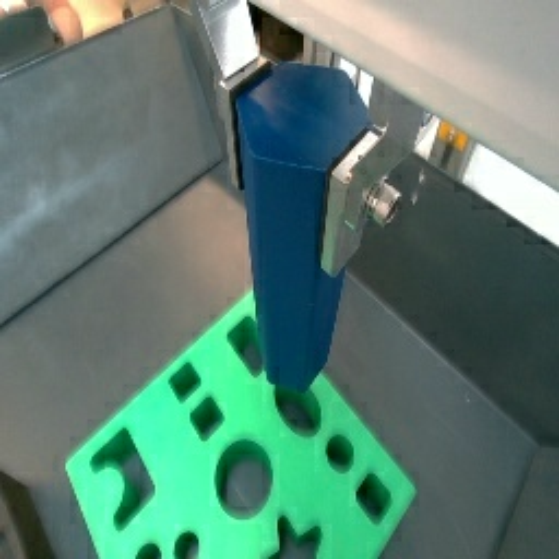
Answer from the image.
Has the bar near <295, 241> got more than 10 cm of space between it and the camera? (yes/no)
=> yes
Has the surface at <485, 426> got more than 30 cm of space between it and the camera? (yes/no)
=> yes
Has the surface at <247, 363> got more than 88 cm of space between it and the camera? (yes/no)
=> no
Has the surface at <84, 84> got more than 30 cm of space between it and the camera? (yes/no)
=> yes
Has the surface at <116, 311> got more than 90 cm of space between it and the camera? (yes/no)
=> no
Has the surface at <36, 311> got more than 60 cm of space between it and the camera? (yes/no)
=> no
